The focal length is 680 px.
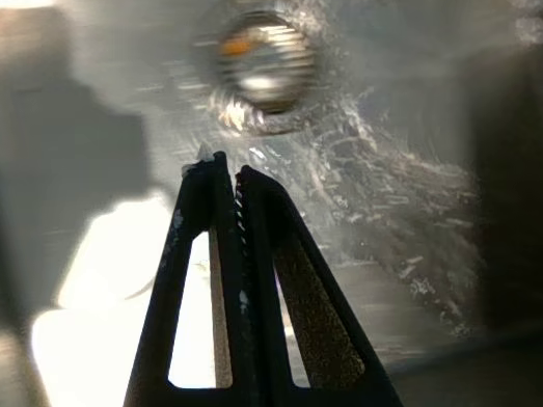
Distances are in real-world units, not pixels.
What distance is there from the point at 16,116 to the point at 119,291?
148mm

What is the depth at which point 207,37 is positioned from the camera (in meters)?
0.512

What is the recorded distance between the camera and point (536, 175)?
22.69 inches

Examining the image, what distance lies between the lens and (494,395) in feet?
1.555

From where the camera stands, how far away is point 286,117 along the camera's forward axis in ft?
1.726

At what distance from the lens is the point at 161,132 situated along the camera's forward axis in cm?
50.1

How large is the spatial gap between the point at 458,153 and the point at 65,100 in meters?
0.306

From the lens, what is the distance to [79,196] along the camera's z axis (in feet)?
1.577

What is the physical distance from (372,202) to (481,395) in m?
0.157

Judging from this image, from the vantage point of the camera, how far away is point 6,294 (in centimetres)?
44.5

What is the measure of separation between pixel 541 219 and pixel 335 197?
170 millimetres

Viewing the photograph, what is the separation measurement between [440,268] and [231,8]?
257 millimetres

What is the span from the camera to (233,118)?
51.6cm

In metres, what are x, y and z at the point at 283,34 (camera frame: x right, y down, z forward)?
(0.007, -0.128, 0.525)

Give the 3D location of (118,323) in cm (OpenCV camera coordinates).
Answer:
(-11.3, 8.8, 48.9)

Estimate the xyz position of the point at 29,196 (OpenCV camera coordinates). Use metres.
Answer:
(-0.175, -0.005, 0.471)

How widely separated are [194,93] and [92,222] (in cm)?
12.3

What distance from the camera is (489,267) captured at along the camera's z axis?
0.565 meters
